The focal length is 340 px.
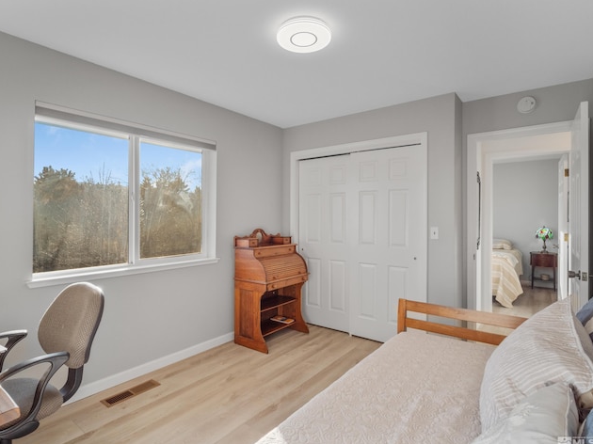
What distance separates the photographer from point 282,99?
3253mm

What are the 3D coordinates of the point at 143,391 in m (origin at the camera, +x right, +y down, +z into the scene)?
(-1.17, 1.30, 2.57)

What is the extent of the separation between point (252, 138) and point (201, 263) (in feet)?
5.08

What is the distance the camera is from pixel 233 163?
12.0ft

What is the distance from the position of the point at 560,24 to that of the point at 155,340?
3696 mm

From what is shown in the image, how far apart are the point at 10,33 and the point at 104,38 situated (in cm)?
57

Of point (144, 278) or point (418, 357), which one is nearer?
point (418, 357)

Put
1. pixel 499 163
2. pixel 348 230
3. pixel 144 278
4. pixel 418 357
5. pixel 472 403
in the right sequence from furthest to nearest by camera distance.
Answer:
pixel 499 163 → pixel 348 230 → pixel 144 278 → pixel 418 357 → pixel 472 403

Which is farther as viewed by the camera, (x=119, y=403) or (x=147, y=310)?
(x=147, y=310)

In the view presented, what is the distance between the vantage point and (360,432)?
1.17 metres

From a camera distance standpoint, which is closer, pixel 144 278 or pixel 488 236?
pixel 144 278

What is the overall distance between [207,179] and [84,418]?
7.28 feet

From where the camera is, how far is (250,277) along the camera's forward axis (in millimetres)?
3479

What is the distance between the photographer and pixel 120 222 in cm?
284

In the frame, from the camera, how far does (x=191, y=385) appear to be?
8.79ft

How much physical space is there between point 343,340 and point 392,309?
24.7 inches

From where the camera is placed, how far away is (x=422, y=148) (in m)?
3.28

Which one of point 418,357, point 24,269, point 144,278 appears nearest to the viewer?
point 418,357

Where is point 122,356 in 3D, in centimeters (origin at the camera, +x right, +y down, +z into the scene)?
(-140, 109, 272)

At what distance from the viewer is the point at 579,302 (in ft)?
7.75

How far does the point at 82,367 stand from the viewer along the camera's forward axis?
1.73 meters

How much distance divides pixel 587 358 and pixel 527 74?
2.50 m

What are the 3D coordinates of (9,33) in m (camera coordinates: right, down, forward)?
(-1.81, -1.19, 2.12)
